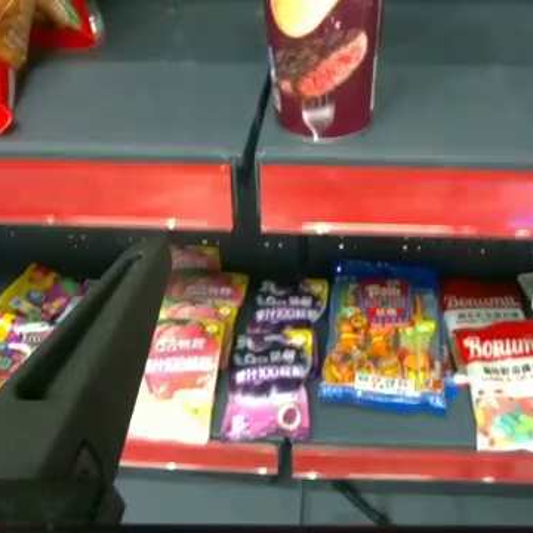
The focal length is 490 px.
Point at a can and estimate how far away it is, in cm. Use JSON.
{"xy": [320, 30], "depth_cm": 25.9}
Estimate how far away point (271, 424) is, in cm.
58.8
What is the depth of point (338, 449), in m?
0.581
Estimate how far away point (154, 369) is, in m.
0.627
